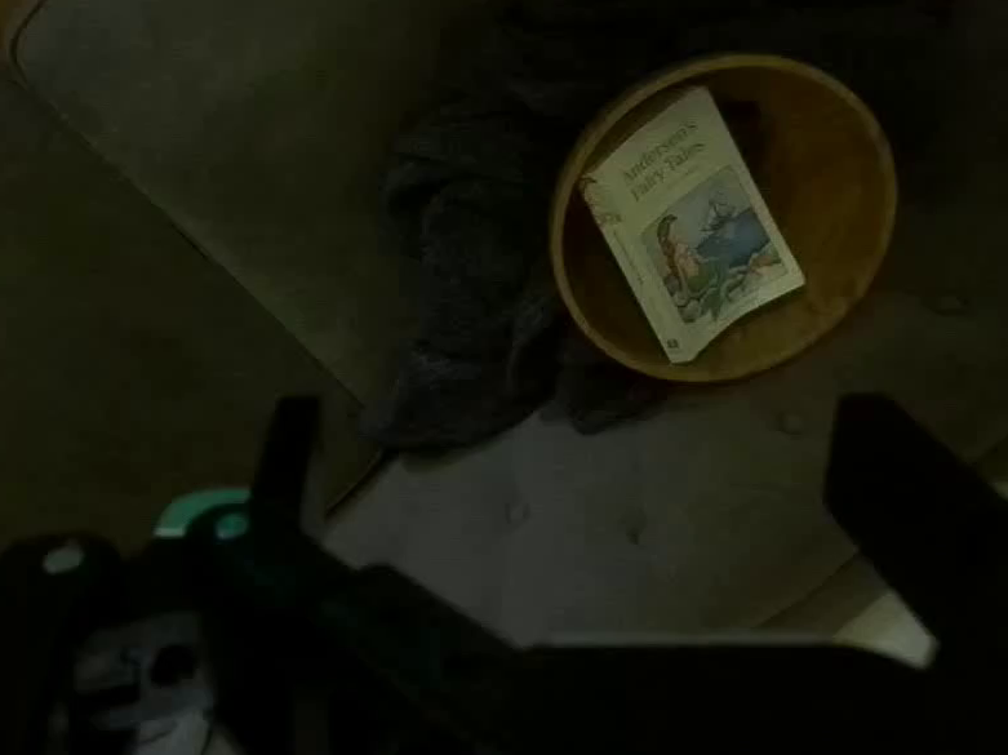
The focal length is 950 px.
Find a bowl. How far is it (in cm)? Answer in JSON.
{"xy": [830, 217], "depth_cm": 81.7}
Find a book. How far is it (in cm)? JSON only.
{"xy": [697, 229], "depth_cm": 80.2}
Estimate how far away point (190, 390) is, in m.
0.92
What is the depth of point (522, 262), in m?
0.83
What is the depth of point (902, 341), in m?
0.80
